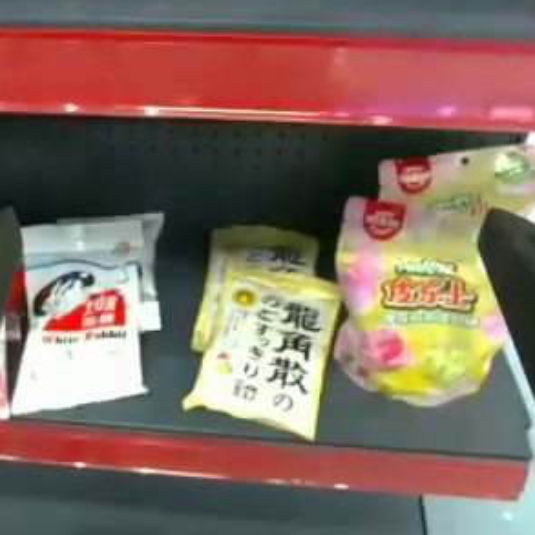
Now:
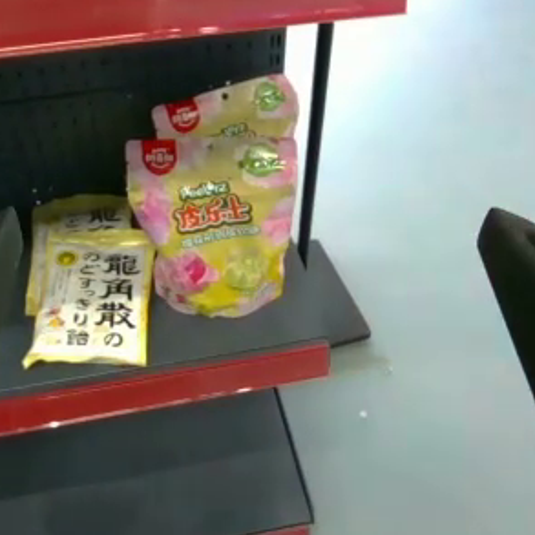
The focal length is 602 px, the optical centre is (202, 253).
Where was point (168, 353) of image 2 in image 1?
[336, 430]
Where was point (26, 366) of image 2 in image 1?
[186, 407]
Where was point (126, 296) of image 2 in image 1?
[303, 355]
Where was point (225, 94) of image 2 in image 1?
[466, 158]
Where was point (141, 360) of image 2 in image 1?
[309, 432]
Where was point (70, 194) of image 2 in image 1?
[253, 223]
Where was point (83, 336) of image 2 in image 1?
[251, 390]
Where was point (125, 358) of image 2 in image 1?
[291, 426]
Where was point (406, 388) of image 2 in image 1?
out of view
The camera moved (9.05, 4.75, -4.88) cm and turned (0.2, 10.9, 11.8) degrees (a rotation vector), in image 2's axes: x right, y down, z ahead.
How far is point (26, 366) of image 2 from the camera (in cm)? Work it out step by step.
Same point in image 1: (186, 407)
Lens distortion: small
With the camera's turn undone = (186, 407) rotated by (-0.2, -10.9, -11.8) degrees = (103, 424)
Shift in x = 103 - 26 = 77 px
Pixels from centre = 103 - 202 = -99 px
Depth = (focal length * move right - pixels from centre * move ahead) / shift = (602 * 9.05 - (-99) * (-4.88)) / 77 = (5448.1 - 483.12) / 77 = 4964.98 / 77 = 64.5 cm
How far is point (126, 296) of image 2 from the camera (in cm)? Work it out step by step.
Same point in image 1: (303, 355)
Lens distortion: small
With the camera's turn undone = (303, 355) rotated by (-0.2, -10.9, -11.8) degrees = (207, 345)
Shift in x = 207 - 126 = 81 px
Pixels from centre = 207 - 202 = 5 px
Depth = (focal length * move right - pixels from centre * move ahead) / shift = (602 * 9.05 - 5 * (-4.88)) / 81 = (5448.1 - (-24.4)) / 81 = 5472.5 / 81 = 67.6 cm
